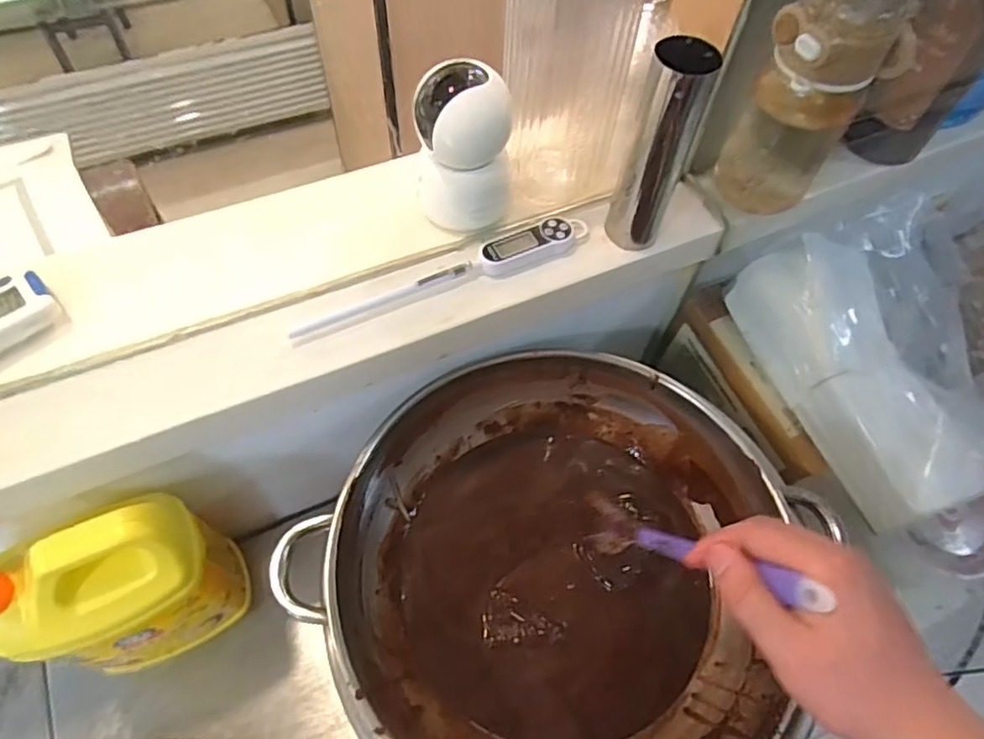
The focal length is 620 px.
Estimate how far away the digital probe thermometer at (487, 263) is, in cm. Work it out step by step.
Opposite edges: (293, 341), (586, 223)
Physical span ≈ 24.9 cm
Apparent span = √((586 − 293)² + (341 − 223)²) = 316 px
Depth = focal length × physical span / apparent span = 620 × 24.9 / 316 = 48.9 cm
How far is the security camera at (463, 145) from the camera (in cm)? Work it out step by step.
Opposite edges: (462, 58), (462, 232)
Physical span ≈ 13.7 cm
Apparent span = 232 − 58 = 174 px
Depth = focal length × physical span / apparent span = 620 × 13.7 / 174 = 48.8 cm
